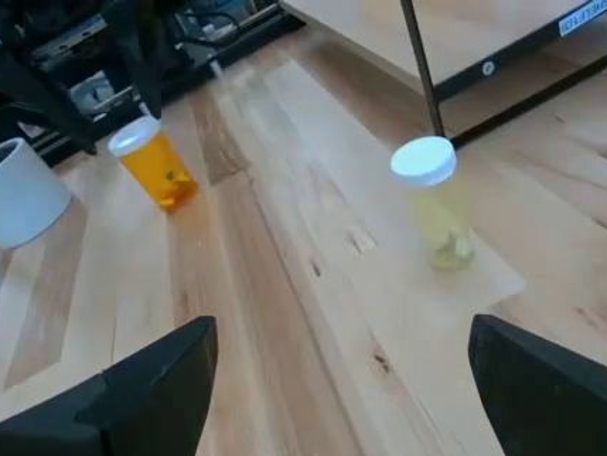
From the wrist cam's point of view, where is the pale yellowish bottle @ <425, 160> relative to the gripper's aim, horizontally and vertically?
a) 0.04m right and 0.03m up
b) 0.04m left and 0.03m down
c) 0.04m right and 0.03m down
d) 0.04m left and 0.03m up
a) 0.04m right and 0.03m up
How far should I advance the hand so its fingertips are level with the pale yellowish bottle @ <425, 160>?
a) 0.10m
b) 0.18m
a) 0.10m
